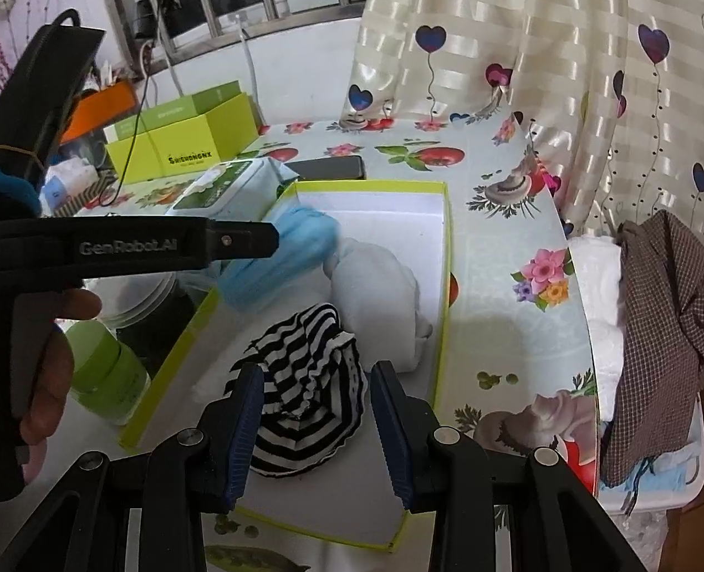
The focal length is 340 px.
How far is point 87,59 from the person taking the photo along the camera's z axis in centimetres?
7.3

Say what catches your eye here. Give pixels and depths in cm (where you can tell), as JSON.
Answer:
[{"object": "curtain", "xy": [565, 45]}, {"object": "white rolled cloth", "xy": [382, 284], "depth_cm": 18.7}, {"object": "brown checked cloth", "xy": [665, 328]}, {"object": "black-and-white striped cloth", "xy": [310, 383], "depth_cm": 15.1}, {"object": "blue cloth", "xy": [294, 245], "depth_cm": 20.1}]

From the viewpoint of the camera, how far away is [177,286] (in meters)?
0.21

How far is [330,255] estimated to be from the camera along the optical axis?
0.21 meters

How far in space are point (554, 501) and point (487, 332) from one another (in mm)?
163

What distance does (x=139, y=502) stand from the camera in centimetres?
5.7

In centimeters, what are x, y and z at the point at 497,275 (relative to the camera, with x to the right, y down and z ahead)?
(11.1, -0.8, 24.3)

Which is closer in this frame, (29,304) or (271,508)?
(29,304)

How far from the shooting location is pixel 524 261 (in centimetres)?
24.2

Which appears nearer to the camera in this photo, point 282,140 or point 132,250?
point 132,250

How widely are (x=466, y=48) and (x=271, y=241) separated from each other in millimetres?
436

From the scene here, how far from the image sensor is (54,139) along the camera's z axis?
0.244ft

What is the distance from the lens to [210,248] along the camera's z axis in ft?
0.37

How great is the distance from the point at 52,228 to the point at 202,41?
70.5 centimetres

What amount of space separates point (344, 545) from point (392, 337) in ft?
0.35

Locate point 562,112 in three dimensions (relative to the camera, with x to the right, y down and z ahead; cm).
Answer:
(34.4, -27.0, 41.5)

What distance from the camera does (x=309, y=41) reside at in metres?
0.48

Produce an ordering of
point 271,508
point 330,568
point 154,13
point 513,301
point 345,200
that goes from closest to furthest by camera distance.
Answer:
point 330,568 → point 271,508 → point 513,301 → point 345,200 → point 154,13
